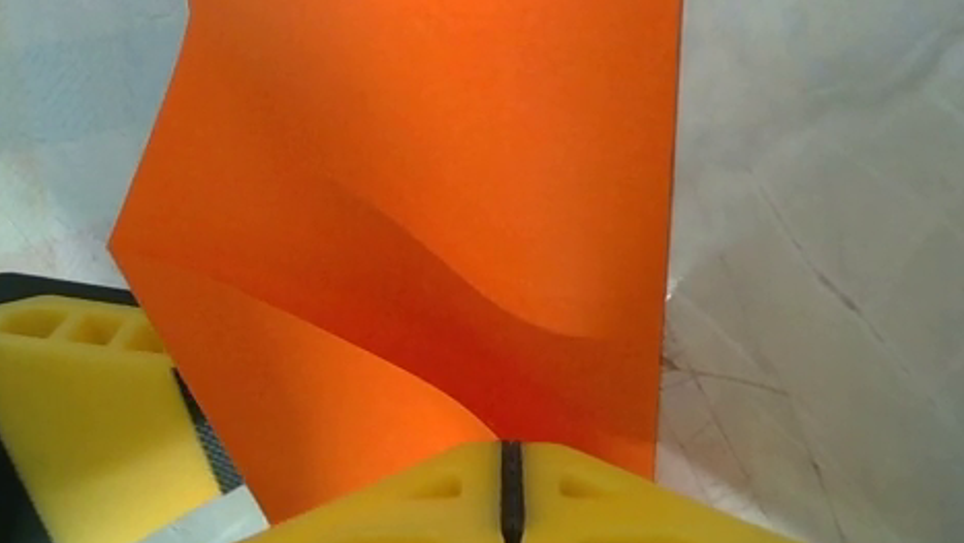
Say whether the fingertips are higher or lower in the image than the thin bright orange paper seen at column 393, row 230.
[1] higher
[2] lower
2
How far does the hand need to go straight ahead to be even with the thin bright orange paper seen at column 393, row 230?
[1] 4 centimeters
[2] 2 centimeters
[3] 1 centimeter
1
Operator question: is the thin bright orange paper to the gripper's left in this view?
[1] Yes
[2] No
1
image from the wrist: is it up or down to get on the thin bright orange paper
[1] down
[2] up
2
